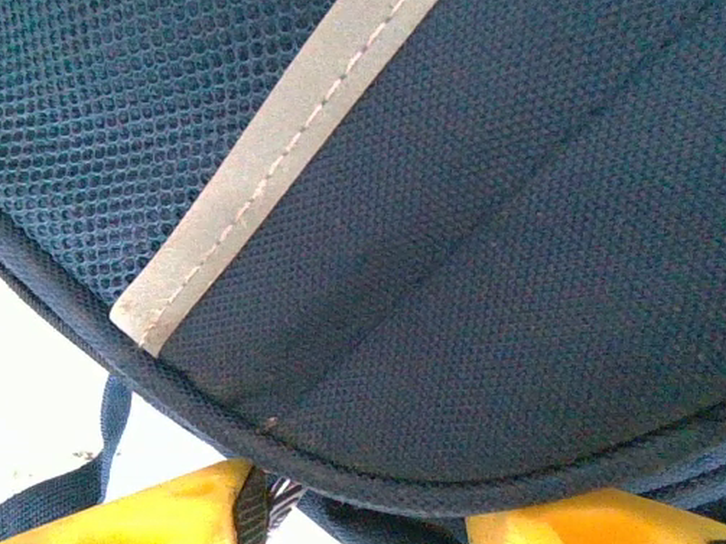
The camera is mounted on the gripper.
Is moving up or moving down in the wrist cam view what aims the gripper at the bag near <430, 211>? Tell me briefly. Shift up.
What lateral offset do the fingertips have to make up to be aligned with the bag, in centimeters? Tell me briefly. Close to 0.8 centimeters to the right.
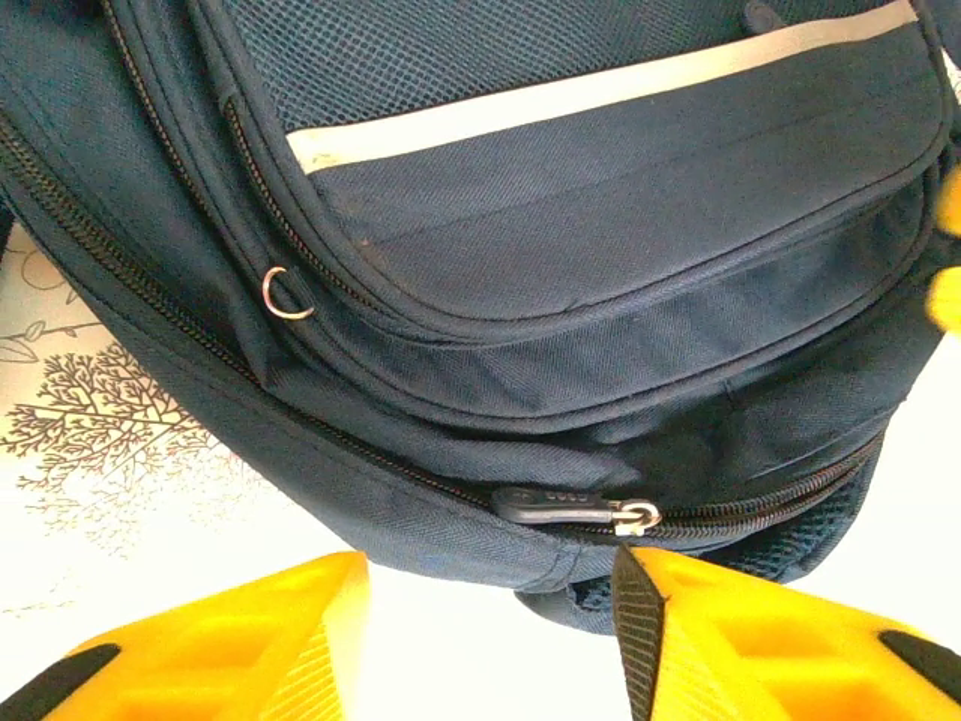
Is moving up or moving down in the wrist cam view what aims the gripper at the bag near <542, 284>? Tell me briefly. Shift up.
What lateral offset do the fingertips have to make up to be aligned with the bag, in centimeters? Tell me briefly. Close to 1.2 centimeters to the right.
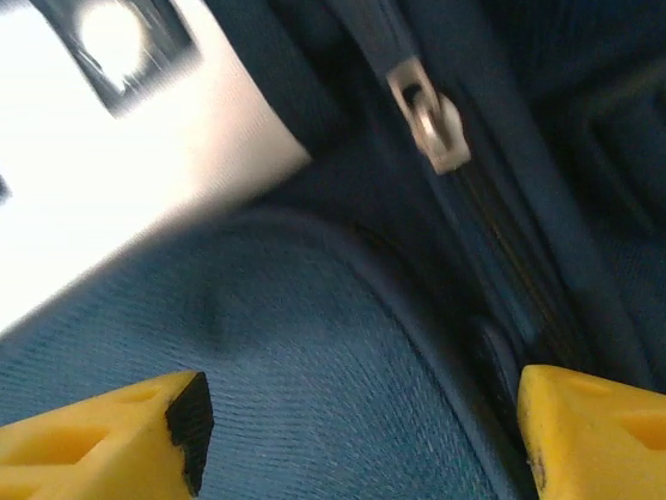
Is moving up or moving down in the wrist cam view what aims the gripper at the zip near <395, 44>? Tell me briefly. Shift up.
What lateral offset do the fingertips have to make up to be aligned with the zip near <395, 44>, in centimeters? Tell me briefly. Close to 0.6 centimeters to the right.
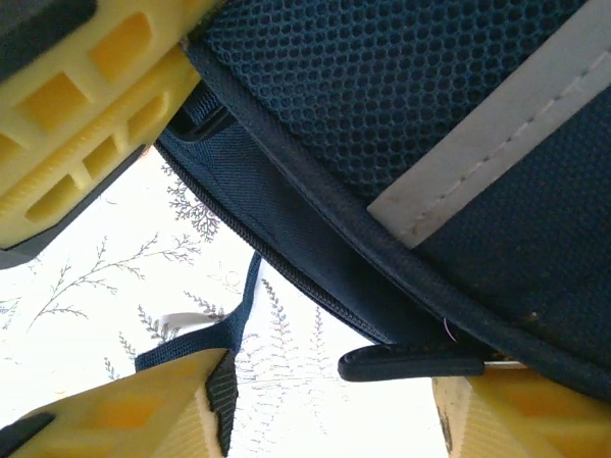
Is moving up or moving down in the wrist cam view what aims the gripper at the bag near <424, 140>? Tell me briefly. Shift up.
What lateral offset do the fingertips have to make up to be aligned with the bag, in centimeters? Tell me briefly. Close to 1.4 centimeters to the right.
